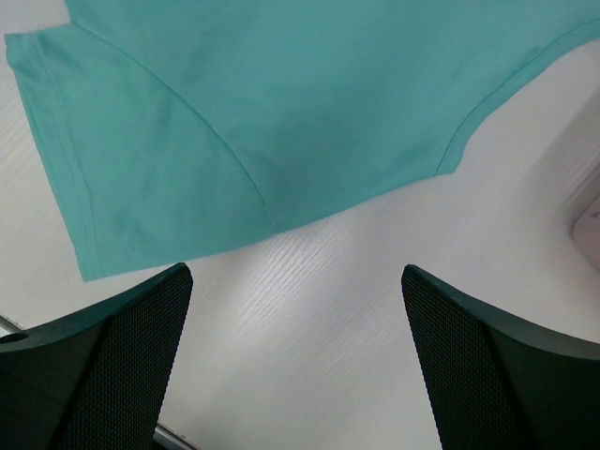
Input: Along the gripper's pointing direction, would the teal cloth @ (202, 127) lie beyond a 0.062 m advance? Answer yes or no.
Output: yes
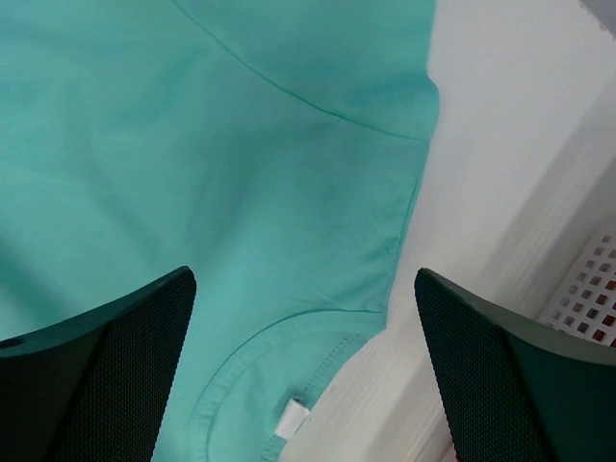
Input: Along the gripper's pointing direction, would the teal cloth @ (243, 141) lie beyond a 0.07 m advance? Answer yes or no.
Output: yes
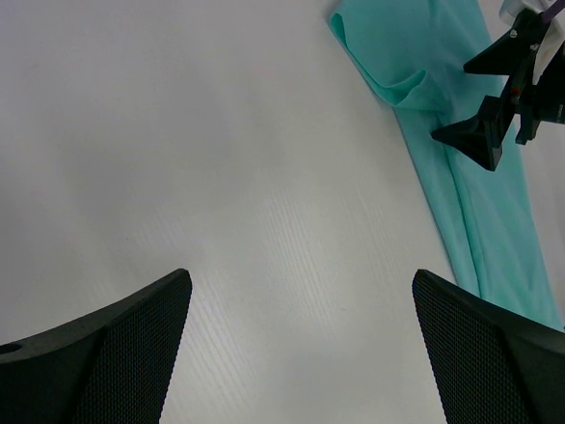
Input: Along the gripper's pointing direction, would the teal cloth @ (410, 47) lie beyond a 0.7 m advance? Answer yes or no.
Output: no
